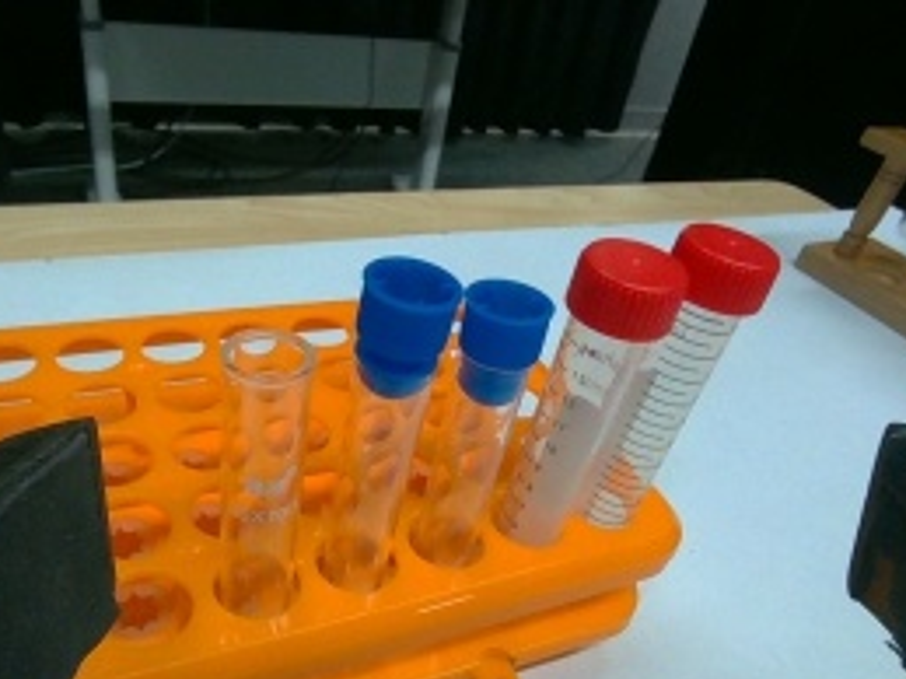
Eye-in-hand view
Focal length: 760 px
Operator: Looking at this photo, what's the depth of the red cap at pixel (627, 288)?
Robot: Approximately 0.136 metres
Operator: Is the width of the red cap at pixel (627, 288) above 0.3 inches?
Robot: Yes
